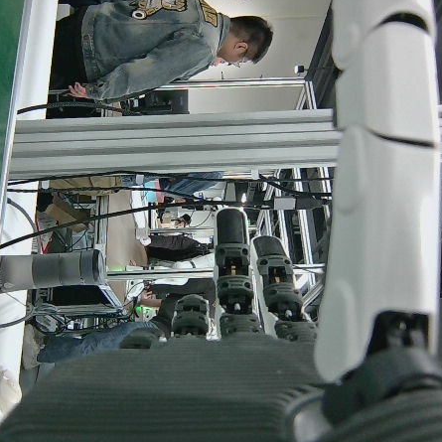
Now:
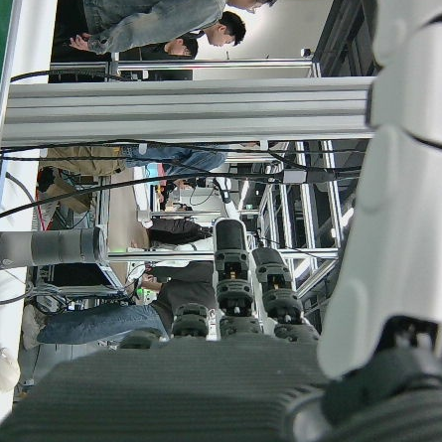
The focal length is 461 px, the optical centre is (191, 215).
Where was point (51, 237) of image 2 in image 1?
[51, 260]
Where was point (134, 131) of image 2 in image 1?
[132, 163]
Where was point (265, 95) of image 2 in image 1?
[255, 127]
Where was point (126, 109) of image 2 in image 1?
[123, 143]
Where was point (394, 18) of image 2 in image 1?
moved
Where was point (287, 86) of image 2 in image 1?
[275, 119]
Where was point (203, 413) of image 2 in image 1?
on the gripper
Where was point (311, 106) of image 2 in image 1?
[298, 137]
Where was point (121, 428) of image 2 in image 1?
on the gripper
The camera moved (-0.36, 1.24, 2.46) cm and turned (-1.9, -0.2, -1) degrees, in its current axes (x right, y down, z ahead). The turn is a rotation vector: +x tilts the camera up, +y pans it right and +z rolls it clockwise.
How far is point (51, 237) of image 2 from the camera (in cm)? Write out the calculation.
Match in image 1: (51, 260)
Lens distortion: small
Without the rotation = (51, 260) rotated by (1.9, 0.2, 1) degrees = (52, 242)
Parallax in y = 242 - 237 = 5 px, too small to triangulate
Depth ≈ 95.3 cm
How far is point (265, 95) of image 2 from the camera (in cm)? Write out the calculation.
Match in image 1: (255, 127)
Lens distortion: small
Without the rotation = (255, 127) rotated by (1.9, 0.2, 1) degrees = (259, 112)
Parallax in y = 112 - 95 = 17 px
Pixels from centre = 112 - 215 = -103 px
Depth = (focal length * move down - pixels from centre * move ahead) / parallax = (461 * 1.24 - (-103) * 2.46) / 17 = (571.64 - (-253.38)) / 17 = 825.02 / 17 = 48.5 cm
